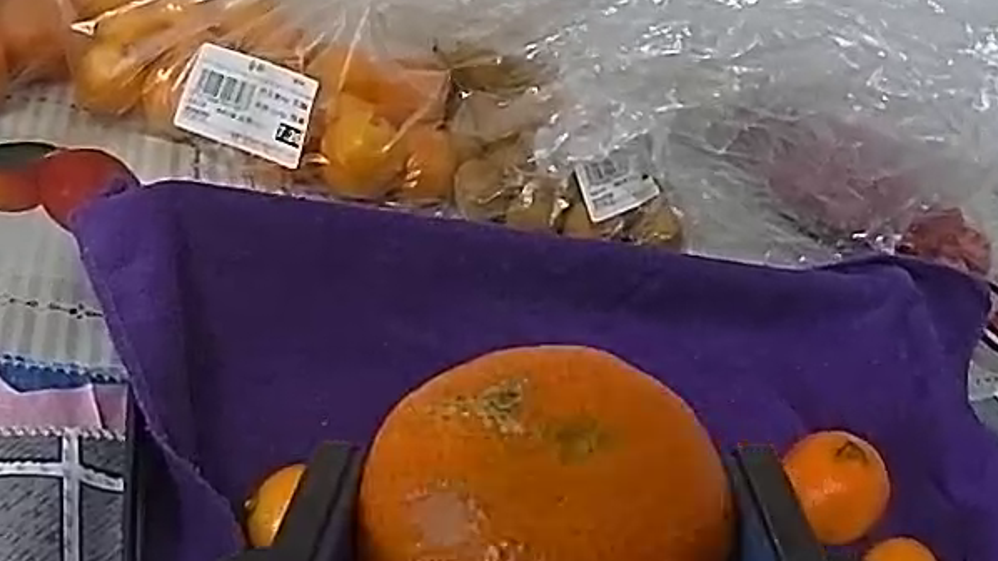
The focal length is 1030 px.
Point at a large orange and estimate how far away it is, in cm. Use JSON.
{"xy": [546, 523], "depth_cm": 9.7}
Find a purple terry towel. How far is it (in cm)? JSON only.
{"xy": [269, 328], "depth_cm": 33.4}
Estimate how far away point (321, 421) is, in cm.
32.0
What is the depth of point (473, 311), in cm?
37.7
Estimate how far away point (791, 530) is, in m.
0.098
